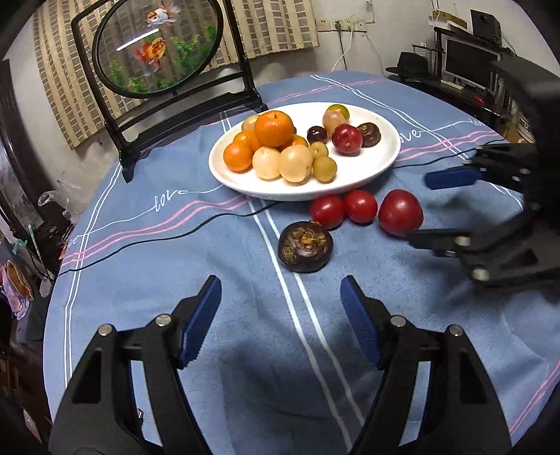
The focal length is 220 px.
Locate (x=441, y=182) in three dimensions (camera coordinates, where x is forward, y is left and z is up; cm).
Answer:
(15.3, -14.6, 3.6)

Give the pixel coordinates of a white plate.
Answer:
[378,161]

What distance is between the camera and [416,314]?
4.96 inches

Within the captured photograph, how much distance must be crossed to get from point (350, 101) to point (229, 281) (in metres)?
0.416

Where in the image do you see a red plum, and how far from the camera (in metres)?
(347,138), 0.236 metres

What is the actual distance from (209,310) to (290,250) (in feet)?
0.282

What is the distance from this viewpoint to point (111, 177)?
39.3cm

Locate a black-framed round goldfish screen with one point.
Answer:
[157,46]

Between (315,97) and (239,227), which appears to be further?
(315,97)

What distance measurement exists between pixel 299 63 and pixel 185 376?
1.273 meters

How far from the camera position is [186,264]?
0.196 metres

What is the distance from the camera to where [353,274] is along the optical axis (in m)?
0.162

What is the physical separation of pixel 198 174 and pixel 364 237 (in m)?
0.248

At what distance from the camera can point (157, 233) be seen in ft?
0.770

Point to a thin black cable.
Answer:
(196, 228)

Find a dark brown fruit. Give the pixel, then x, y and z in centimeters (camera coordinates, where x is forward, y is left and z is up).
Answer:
(305,246), at (16.5, -2.0, -1.9)

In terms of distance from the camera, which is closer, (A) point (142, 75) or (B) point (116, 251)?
(B) point (116, 251)

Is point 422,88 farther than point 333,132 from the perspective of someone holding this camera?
Yes

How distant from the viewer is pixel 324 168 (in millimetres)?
215

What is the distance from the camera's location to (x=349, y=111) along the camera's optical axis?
0.311 m

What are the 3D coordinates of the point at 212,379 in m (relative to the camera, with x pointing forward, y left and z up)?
(0.120, 0.049, -0.115)

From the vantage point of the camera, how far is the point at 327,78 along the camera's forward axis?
506 millimetres
